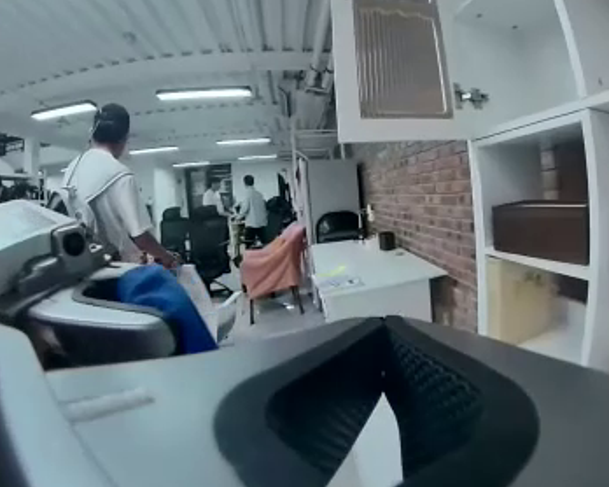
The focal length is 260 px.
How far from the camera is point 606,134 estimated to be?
0.198 m

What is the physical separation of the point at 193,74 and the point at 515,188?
378.9cm

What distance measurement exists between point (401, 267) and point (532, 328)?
0.906 metres

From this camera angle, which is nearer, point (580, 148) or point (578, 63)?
point (578, 63)

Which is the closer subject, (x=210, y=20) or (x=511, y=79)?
(x=511, y=79)

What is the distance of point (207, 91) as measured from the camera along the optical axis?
9.988 feet

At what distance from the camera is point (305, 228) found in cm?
277.8

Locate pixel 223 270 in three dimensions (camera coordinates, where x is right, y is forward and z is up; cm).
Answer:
(-97.5, 332.5, -33.2)

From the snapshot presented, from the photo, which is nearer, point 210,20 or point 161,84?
point 210,20

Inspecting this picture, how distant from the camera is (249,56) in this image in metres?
2.779

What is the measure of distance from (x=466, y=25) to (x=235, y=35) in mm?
2883

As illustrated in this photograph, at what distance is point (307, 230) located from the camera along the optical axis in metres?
2.703

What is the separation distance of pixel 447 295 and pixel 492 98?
107.3cm

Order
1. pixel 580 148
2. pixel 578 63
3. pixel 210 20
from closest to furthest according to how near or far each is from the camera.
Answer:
pixel 578 63
pixel 580 148
pixel 210 20

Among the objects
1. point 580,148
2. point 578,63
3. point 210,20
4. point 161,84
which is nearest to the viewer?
point 578,63

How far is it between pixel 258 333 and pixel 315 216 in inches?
48.14

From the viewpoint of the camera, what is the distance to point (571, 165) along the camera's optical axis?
0.440 meters

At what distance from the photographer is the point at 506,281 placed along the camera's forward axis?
1.543 feet

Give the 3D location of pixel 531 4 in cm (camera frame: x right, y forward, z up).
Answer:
(47.4, 29.3, 53.5)

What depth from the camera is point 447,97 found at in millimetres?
458

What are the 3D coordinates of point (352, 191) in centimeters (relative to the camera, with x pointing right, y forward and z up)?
(47.5, 263.4, 52.0)

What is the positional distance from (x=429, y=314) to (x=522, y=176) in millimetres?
906

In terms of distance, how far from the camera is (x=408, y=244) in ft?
5.486
